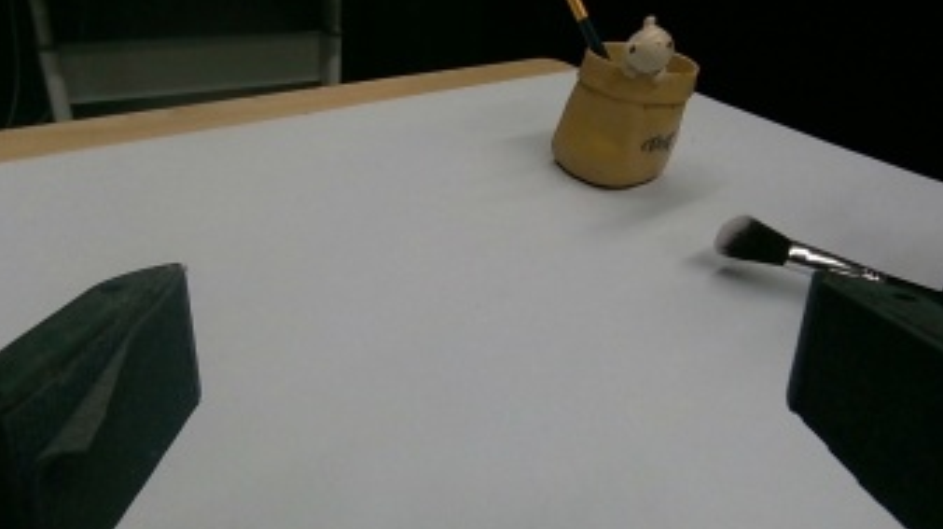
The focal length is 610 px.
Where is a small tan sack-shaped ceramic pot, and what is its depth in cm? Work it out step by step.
Location: (614, 141)
Edges: (568, 95), (676, 133)
Size in the image = sqrt((676 - 568)**2 + (133 - 95)**2) = 114 px
True size ~ 7.4 cm
Distance from the camera = focal length * true size / size in the image = 610 * 7.4 / 114 = 39.6 cm
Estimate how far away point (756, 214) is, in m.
0.401
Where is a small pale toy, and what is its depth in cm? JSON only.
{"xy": [650, 43], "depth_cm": 34.6}
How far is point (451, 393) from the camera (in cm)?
23.7
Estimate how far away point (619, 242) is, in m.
0.349
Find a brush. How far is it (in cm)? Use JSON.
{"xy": [597, 48], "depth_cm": 38.7}
